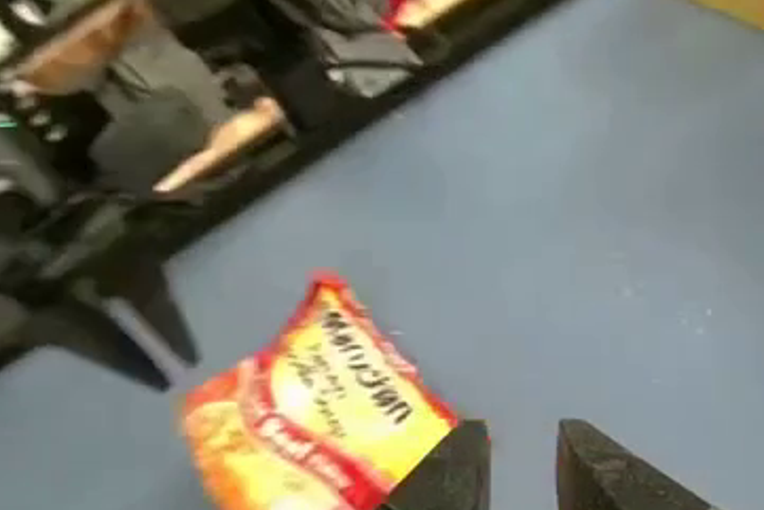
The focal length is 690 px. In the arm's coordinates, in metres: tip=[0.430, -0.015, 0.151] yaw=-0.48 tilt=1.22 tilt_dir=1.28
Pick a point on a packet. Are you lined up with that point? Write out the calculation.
Packet: at (316, 439)
Going straight down, the gripper lands: below the image
Offset right in the image: about -0.132 m
Offset up in the image: about 0.117 m
Image right, in the arm's axes = (cos(yaw), sin(yaw)) = (cos(-0.48), sin(-0.48)) = (0.887, -0.462)
Image up, in the arm's axes = (-sin(yaw), cos(yaw)) = (0.462, 0.887)
Move = offset right * image right + offset up * image up = -0.132 * (0.887, -0.462) + 0.117 * (0.462, 0.887) = (-0.063, 0.165) m
New position = tip + move = (0.430, -0.015) + (-0.063, 0.165) = (0.367, 0.150) m
Distance to move = sqrt((-0.063)^2 + 0.165^2) = 0.177 m
Lined up (within 0.02 m)? 0.177 >= 0.02, so no
